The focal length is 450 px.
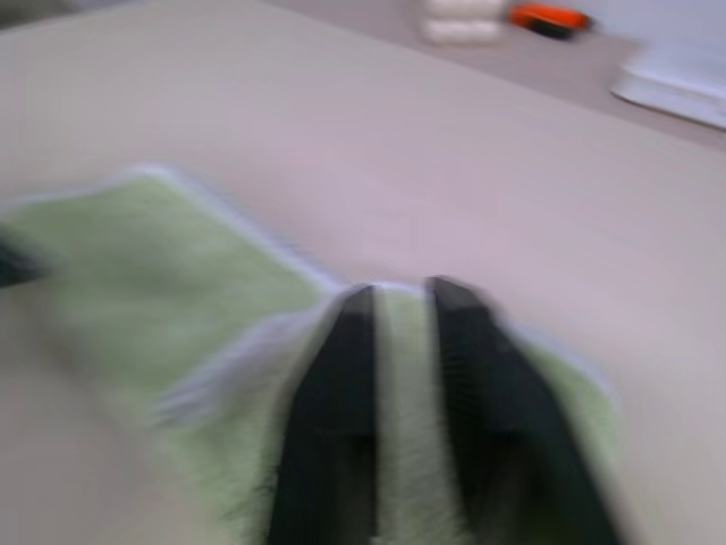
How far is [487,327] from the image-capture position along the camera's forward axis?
7.3 cm

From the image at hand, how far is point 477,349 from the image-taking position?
2.68 inches

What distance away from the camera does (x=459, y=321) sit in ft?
0.245
